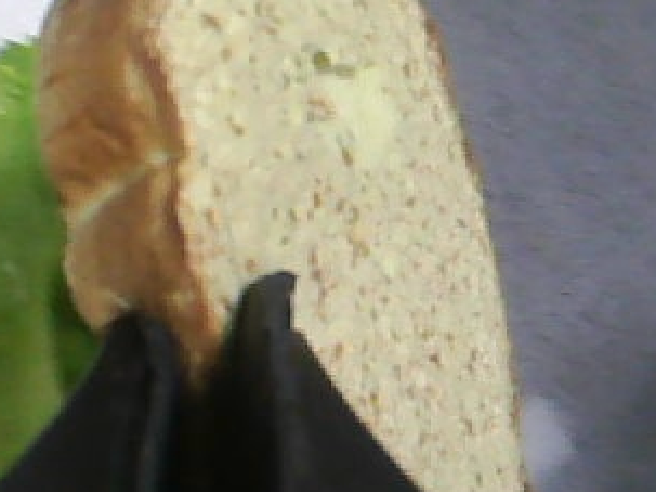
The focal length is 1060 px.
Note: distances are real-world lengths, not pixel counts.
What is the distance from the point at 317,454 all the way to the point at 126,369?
24 mm

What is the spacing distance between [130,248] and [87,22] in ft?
0.09

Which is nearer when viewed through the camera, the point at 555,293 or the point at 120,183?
the point at 120,183

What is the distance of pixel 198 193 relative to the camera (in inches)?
4.75

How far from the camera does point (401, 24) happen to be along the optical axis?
0.567 ft

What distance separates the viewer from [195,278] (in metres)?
0.12

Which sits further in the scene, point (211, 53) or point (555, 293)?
point (555, 293)

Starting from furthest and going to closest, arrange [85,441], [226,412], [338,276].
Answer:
[338,276], [226,412], [85,441]

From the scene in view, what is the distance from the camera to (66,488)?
0.08 meters

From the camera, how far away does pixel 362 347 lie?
150 mm

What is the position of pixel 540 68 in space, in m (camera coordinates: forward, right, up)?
(0.503, 0.098, 0.083)

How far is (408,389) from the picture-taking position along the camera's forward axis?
0.16m

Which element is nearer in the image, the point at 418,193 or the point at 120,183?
the point at 120,183

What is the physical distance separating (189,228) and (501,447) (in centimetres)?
8.8

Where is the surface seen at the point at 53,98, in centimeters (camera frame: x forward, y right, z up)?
(12.3, -3.3, 1.7)

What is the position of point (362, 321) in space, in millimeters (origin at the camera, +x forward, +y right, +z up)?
(151, 5, -10)

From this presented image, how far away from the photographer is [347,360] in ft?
0.48

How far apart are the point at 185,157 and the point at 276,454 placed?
41mm

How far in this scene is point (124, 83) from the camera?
4.63 inches

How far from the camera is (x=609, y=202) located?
0.48m

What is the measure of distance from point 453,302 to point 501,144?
294 mm

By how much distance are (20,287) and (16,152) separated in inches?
1.58

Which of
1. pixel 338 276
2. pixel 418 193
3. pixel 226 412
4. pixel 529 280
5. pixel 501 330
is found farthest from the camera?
pixel 529 280
